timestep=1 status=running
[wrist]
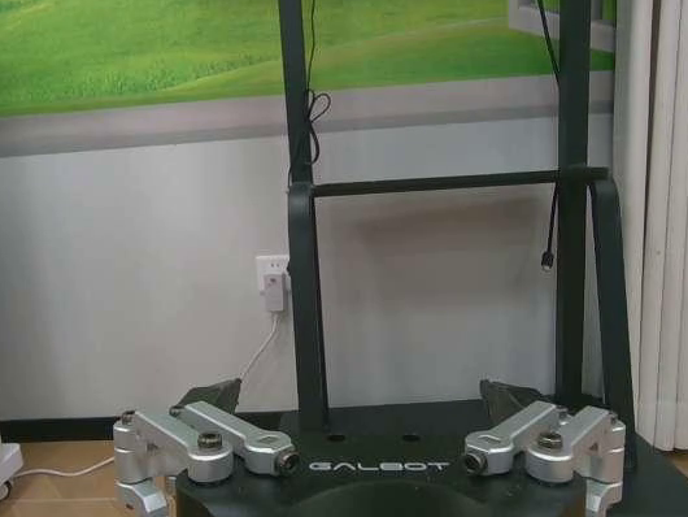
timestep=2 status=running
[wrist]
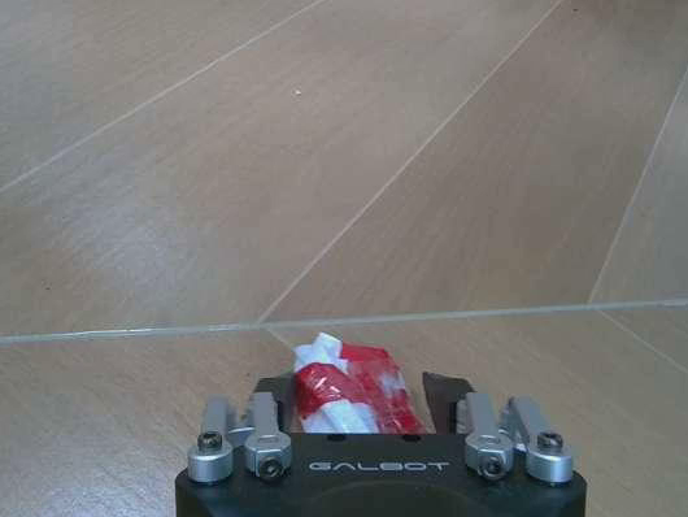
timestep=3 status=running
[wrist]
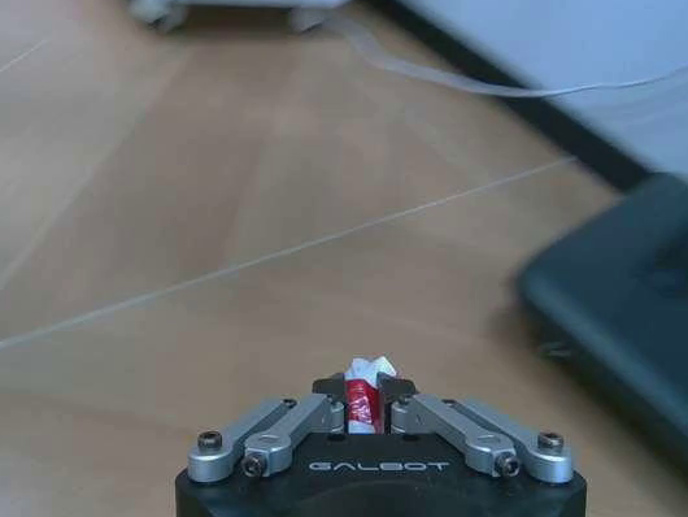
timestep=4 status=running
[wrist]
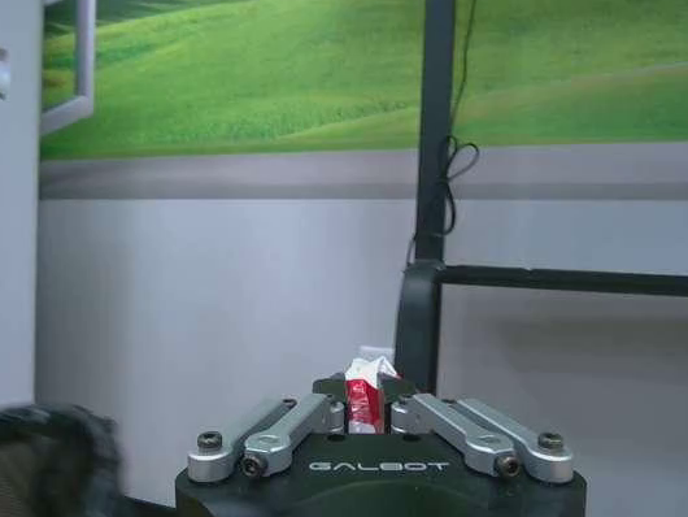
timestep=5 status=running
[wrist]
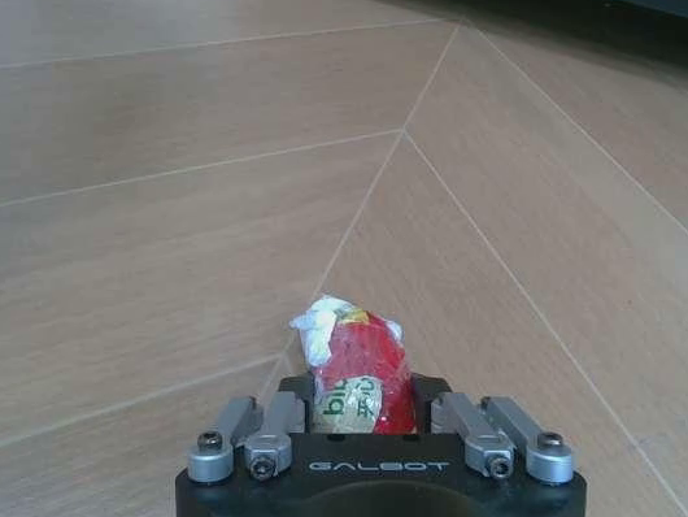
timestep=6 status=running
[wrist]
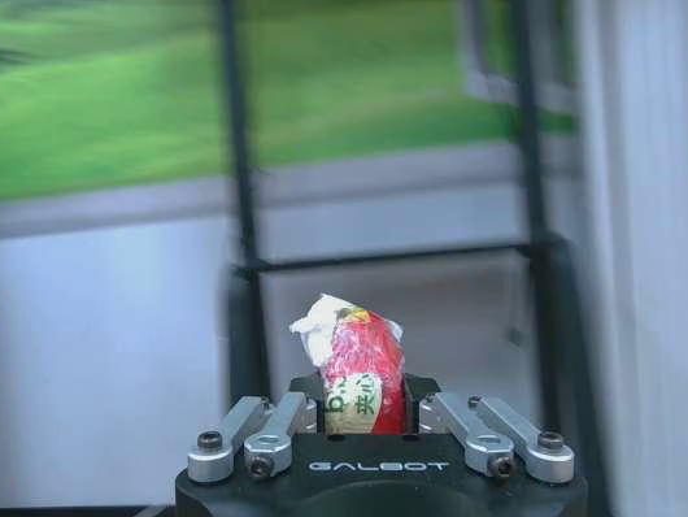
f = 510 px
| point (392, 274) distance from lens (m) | 1.03 |
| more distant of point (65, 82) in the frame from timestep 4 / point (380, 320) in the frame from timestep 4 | point (65, 82) in the frame from timestep 4 |
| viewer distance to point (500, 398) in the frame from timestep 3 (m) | 0.42 |
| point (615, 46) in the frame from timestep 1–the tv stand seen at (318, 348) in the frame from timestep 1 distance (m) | 0.84 |
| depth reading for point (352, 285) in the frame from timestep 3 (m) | 0.46 |
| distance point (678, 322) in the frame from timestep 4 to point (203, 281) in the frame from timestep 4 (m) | 0.80 |
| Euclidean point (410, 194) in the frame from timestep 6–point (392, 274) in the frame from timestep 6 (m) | 0.17 |
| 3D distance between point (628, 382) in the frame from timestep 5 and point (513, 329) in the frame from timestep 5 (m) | 0.06 |
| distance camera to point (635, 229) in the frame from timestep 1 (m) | 0.96 |
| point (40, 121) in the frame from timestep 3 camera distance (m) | 0.49 |
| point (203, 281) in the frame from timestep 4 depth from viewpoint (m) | 0.99 |
